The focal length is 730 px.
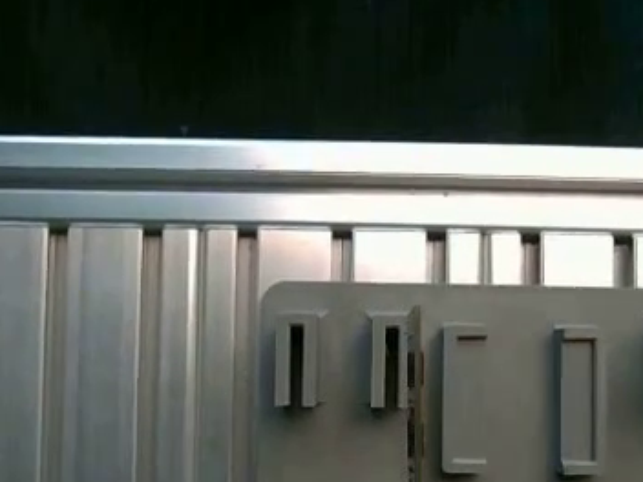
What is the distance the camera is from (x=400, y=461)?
28.3 centimetres

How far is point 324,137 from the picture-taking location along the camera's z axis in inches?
46.19

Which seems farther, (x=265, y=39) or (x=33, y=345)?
(x=265, y=39)

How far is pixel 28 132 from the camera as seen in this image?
3.914ft

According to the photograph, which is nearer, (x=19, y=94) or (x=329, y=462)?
(x=329, y=462)

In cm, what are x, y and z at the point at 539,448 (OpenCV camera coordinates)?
(8.9, 8.4, 28.2)

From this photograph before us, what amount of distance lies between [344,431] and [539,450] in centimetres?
8.0

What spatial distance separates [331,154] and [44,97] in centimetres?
101.0

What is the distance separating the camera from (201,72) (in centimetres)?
119.5

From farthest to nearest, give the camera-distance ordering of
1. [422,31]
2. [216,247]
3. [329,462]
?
1. [422,31]
2. [216,247]
3. [329,462]

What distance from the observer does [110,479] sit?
0.291 metres

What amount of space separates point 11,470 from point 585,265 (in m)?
0.251

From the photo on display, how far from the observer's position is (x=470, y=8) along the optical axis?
119.7 cm

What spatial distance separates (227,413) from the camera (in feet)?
0.962

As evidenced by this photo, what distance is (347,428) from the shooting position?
0.287m

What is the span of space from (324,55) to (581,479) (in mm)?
997

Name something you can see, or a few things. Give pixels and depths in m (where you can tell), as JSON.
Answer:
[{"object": "bright rail", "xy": [335, 157], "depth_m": 0.308}, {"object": "ram", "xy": [413, 464]}]

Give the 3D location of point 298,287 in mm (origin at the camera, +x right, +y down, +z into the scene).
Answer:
(-9, 19, 297)
